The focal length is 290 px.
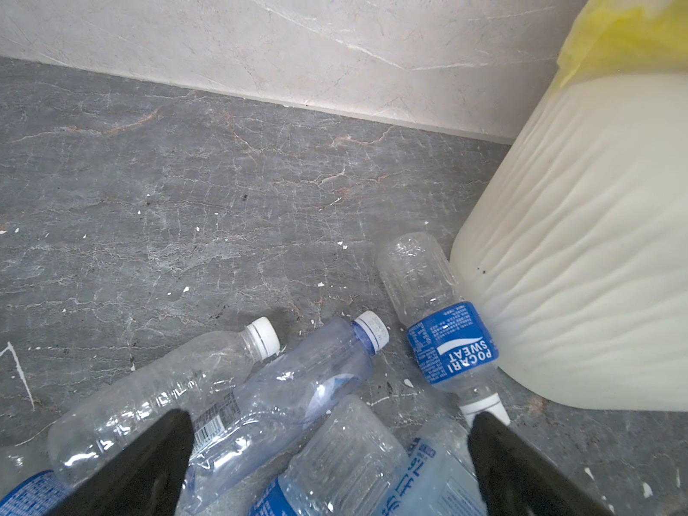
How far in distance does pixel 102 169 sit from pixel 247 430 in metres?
0.352

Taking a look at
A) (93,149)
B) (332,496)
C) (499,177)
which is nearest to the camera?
(332,496)

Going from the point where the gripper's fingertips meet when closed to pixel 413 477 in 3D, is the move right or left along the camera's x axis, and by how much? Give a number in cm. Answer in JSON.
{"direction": "right", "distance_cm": 5.2}

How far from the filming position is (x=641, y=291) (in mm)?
151

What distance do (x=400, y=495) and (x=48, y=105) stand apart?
0.603m

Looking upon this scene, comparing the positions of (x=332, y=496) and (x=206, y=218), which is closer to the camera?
(x=332, y=496)

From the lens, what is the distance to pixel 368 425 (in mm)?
199

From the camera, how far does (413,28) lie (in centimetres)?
36.6

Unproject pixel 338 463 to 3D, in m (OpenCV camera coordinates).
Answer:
(-0.004, 0.126, 0.189)

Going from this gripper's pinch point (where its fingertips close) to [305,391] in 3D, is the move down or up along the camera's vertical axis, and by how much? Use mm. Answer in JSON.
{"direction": "down", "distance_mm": 42}

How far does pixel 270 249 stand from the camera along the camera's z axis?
1.046 feet

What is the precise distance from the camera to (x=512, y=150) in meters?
0.237

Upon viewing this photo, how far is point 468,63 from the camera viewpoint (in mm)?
392

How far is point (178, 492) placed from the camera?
7.7cm

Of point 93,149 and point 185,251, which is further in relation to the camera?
point 93,149

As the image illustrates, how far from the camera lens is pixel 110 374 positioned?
0.809ft

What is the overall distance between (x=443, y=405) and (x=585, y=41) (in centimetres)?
25.4

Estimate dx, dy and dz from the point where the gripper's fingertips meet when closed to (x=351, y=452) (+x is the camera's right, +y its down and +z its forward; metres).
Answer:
(0.010, 0.070, 0.098)

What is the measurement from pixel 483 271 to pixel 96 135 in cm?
49.3

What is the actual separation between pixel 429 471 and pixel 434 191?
11.51 inches

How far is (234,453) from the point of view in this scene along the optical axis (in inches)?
7.54

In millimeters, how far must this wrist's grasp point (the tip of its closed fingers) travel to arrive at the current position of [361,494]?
130

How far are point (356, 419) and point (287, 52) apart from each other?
43.7 cm

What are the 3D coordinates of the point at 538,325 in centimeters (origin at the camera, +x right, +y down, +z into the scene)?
(14.1, 4.6, 21.8)

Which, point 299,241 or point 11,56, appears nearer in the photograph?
point 299,241

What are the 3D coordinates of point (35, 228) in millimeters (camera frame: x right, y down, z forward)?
(-339, -30, 301)

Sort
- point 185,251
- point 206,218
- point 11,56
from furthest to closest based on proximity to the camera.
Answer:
point 11,56
point 206,218
point 185,251
